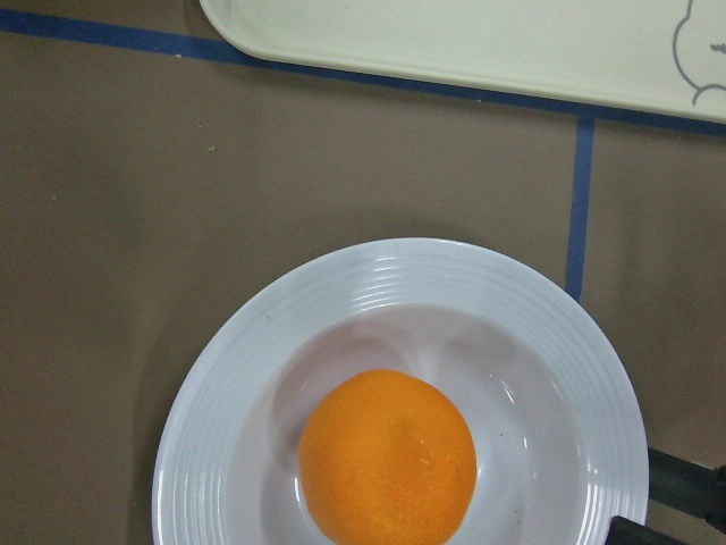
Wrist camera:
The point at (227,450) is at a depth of 221 millimeters.
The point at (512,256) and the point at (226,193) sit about 148 millimeters from each other.
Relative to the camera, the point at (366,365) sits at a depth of 246 millimeters.
